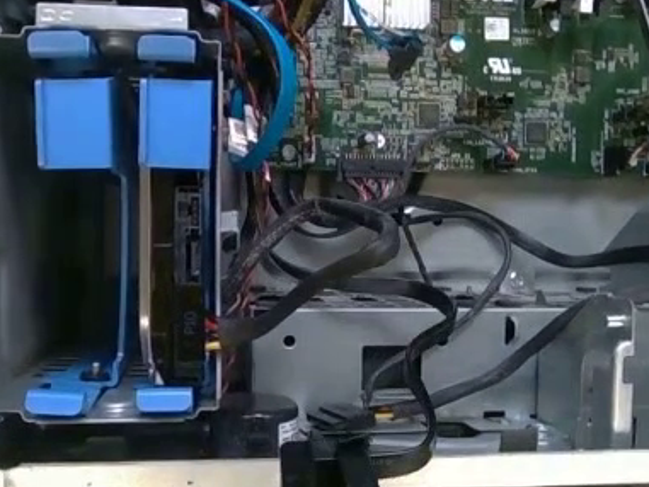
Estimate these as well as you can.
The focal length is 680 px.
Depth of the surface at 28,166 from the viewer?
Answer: The surface at 28,166 sits about 9.1 in away.
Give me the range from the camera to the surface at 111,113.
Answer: About 7.7 in.
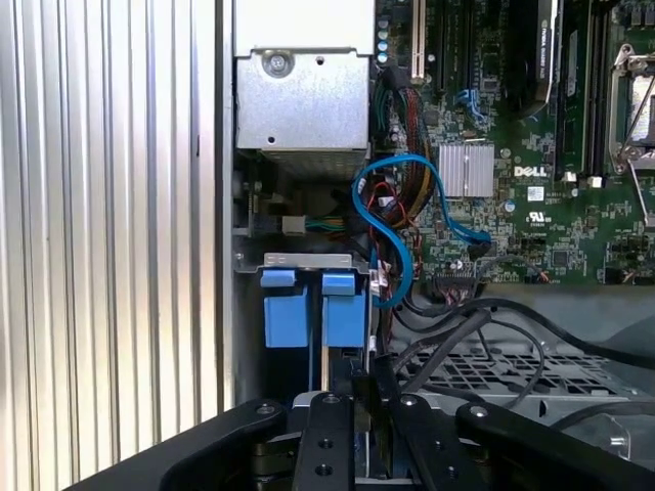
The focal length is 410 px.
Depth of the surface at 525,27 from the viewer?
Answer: The surface at 525,27 sits about 10.9 in away.
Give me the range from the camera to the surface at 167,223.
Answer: About 14.2 in.
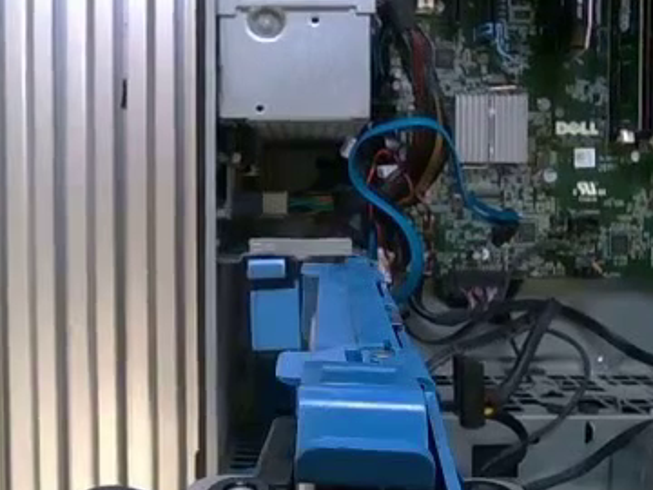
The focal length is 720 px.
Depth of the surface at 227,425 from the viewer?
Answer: The surface at 227,425 sits about 14.3 in away.
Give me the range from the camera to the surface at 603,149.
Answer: About 17.7 in.
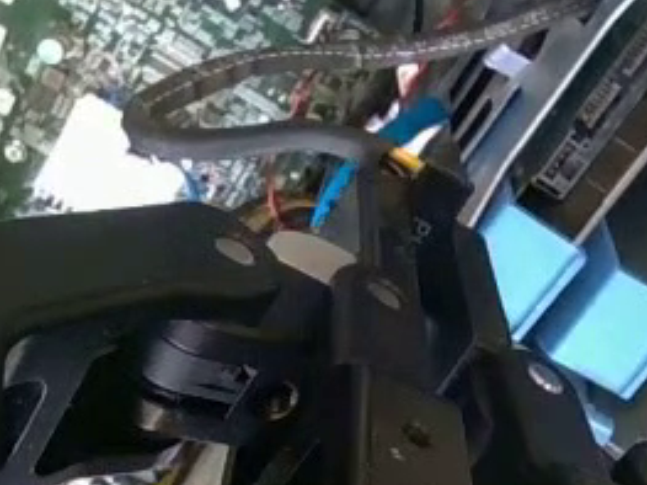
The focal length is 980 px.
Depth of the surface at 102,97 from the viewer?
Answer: The surface at 102,97 sits about 13.6 in away.
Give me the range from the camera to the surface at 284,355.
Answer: About 4.4 in.
